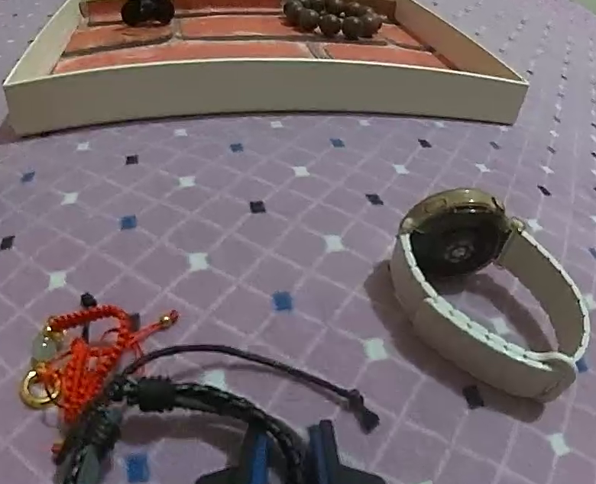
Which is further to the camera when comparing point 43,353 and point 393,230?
point 393,230

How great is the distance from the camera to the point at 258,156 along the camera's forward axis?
0.231m

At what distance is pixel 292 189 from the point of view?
21.2cm

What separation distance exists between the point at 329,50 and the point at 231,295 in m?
0.271

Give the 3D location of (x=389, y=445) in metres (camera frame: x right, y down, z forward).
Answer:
(0.027, 0.058, 0.126)

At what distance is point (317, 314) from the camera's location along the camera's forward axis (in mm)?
159

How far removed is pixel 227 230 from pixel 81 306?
0.213 ft

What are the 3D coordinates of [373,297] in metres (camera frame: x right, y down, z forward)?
(0.027, 0.020, 0.168)

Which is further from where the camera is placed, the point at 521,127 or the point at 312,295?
the point at 521,127

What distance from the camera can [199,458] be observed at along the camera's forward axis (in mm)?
117

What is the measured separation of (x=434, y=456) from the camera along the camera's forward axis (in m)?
0.124

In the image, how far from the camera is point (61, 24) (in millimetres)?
332

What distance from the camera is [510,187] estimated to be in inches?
9.42

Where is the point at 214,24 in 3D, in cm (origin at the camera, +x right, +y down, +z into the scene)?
(-7.3, -19.9, 39.2)

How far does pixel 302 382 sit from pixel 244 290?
41 millimetres

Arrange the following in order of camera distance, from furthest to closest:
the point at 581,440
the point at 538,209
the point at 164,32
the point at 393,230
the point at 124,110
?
the point at 164,32, the point at 124,110, the point at 538,209, the point at 393,230, the point at 581,440

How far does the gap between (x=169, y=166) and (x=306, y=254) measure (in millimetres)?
85

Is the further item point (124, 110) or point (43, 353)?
point (124, 110)

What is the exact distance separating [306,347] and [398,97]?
190 millimetres

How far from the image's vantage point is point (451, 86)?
0.280 metres

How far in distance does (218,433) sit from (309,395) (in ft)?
0.099

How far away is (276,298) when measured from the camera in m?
0.163

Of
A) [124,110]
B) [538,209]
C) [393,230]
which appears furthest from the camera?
[124,110]
